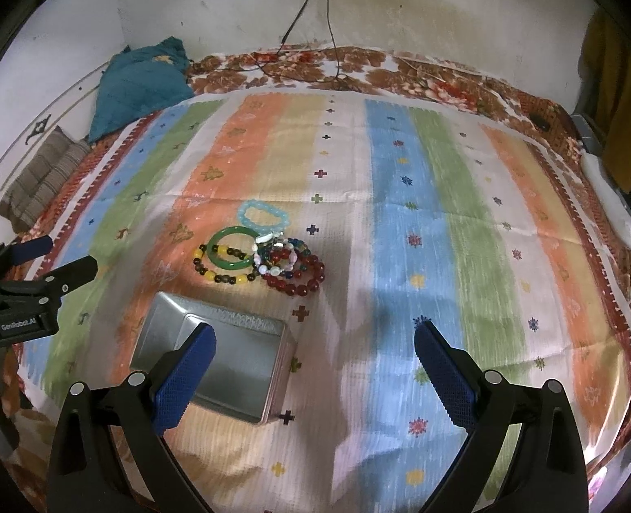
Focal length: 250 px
Input: Estimate the camera's range to the open tin at (222, 359).
(1) 17.7in
(2) 63.9in
(3) 9.3in
(4) 33.6in
Output: 3
Input: Estimate the camera's range to the surface at (413, 250).
(1) 12.2in
(2) 5.2in
(3) 7.9in
Output: 1
Input: Estimate the camera's range to the surface at (219, 160).
(1) 10.5in
(2) 39.6in
(3) 25.5in
(4) 16.4in
Output: 4
Input: Estimate the camera's range to the surface at (489, 287).
(1) 6.3in
(2) 3.7in
(3) 18.8in
(4) 10.9in
Output: 4
Input: Estimate the camera's range to the surface at (218, 446).
(1) 3.9in
(2) 13.5in
(3) 7.3in
Output: 3
Input: Estimate the camera's range to the surface at (361, 448).
(1) 1.0in
(2) 1.9in
(3) 7.2in
(4) 3.7in
Output: 3
